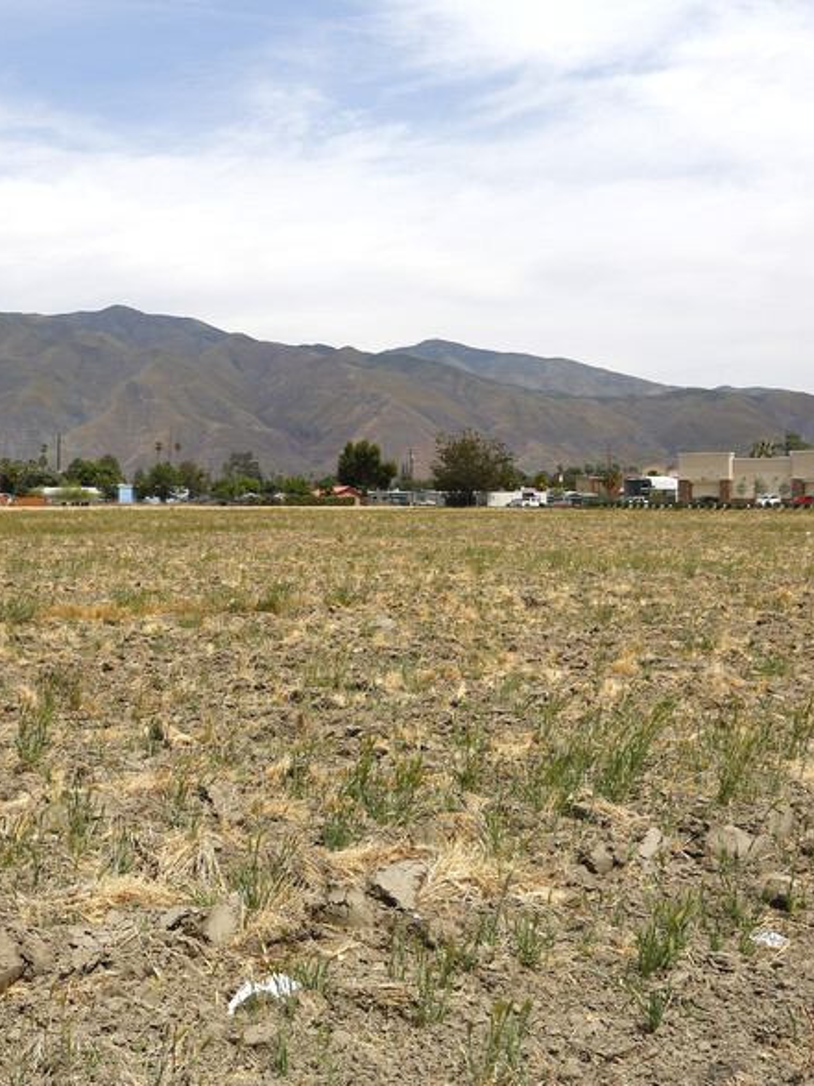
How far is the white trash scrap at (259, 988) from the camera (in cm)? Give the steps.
Opposite edges: (227, 1006), (301, 985)
Actual size ≈ 32.4 cm
Size in the image = √((301 - 227)² + (1006 - 985)²) = 77 px
Focal length ≈ 1090 px
Depth = focal length · actual size / size in the image = 1090 · 32.4 / 77 = 458.6 cm
